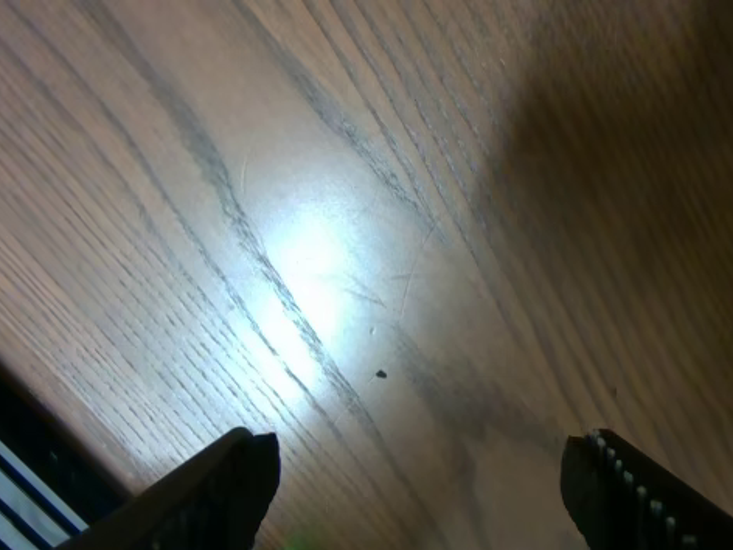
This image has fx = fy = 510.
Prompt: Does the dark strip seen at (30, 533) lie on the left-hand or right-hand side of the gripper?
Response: Left.

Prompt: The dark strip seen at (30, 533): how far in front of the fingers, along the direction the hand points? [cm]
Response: Roughly 9.0 centimetres.

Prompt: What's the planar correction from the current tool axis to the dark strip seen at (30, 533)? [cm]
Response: 18.6 centimetres to the left, then 14.2 centimetres down.

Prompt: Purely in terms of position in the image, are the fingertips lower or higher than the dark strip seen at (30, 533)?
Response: Higher.

